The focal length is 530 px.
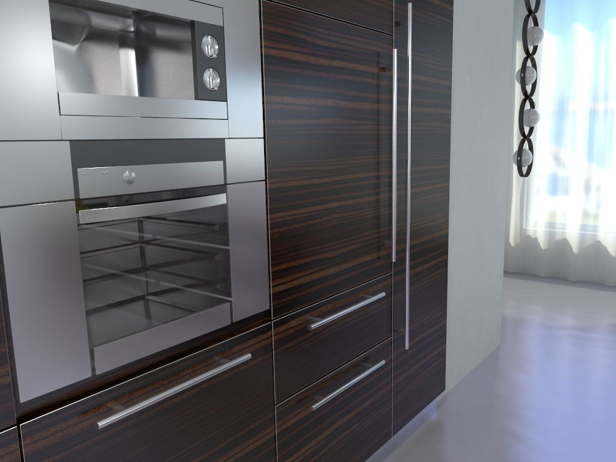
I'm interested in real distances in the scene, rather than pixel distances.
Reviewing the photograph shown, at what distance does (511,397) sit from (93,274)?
8.60 feet

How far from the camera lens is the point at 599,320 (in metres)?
4.32

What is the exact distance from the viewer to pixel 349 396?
217 centimetres

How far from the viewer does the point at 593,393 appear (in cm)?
310

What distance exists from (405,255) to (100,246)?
1.46 m

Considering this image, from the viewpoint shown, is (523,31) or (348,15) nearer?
(348,15)

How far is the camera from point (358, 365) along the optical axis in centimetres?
220

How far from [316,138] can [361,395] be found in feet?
3.62

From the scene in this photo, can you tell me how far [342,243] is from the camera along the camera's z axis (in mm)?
2034

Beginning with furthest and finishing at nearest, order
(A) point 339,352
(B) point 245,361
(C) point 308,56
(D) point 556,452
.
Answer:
1. (D) point 556,452
2. (A) point 339,352
3. (C) point 308,56
4. (B) point 245,361

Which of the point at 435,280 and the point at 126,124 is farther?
the point at 435,280

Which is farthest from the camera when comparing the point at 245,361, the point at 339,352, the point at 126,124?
the point at 339,352

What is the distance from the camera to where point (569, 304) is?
4752 millimetres

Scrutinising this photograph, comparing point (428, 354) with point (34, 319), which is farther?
point (428, 354)

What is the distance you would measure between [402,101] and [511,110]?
3.82 meters

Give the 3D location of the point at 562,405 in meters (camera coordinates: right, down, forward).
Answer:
(1.41, 0.97, 2.96)

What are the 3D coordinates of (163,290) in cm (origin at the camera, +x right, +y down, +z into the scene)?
(-38, 15, 139)

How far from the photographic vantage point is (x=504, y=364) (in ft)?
11.6

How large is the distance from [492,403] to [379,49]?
6.72 ft

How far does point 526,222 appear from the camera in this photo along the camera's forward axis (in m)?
5.72

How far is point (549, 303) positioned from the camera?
188 inches

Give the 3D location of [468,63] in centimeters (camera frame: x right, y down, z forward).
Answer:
(90, -94, 299)

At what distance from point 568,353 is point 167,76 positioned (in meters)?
3.33
